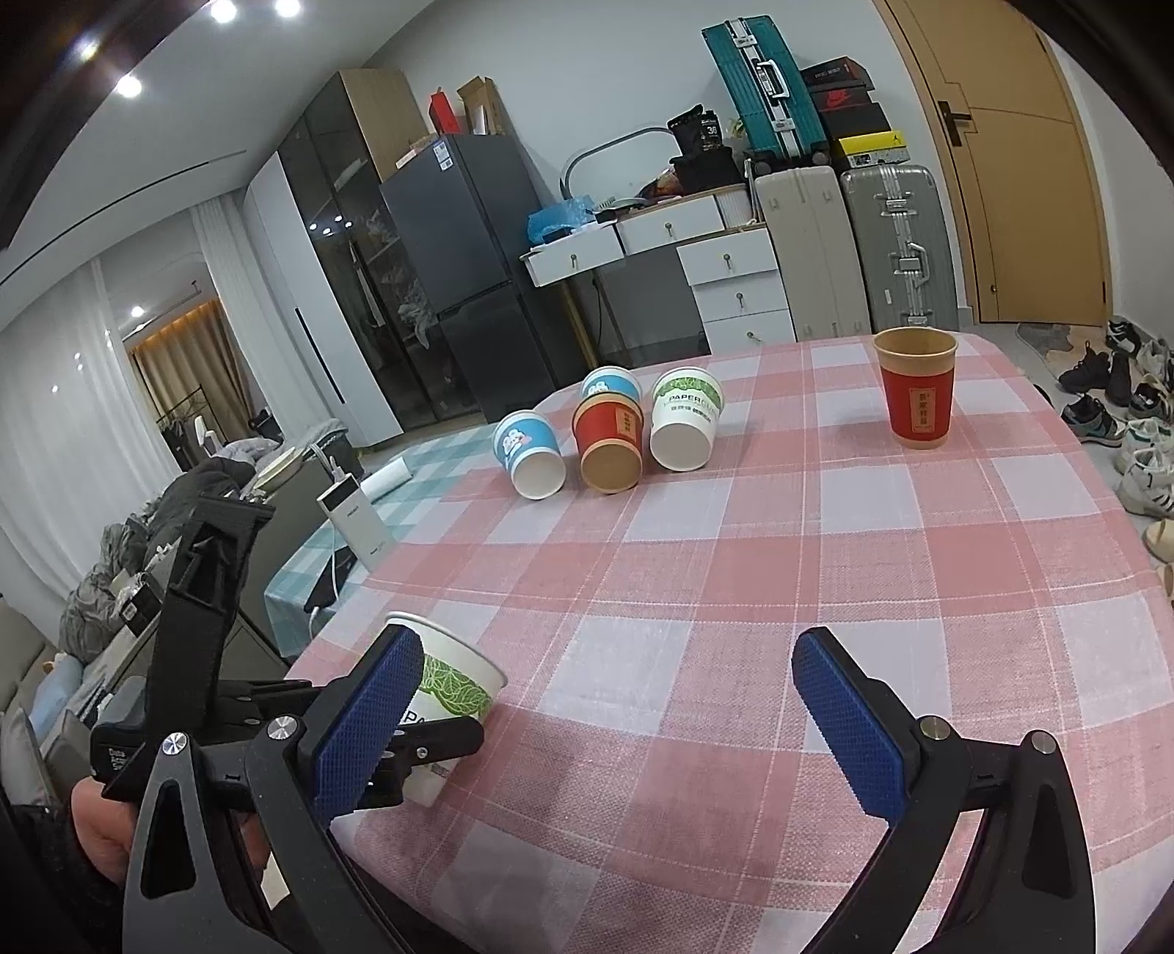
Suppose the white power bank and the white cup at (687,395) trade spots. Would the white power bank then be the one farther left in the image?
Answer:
No.
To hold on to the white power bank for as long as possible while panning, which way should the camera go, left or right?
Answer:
Left.
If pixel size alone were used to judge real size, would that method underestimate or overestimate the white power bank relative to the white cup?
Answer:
Underestimate.
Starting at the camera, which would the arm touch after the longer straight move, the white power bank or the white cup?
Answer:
The white power bank.
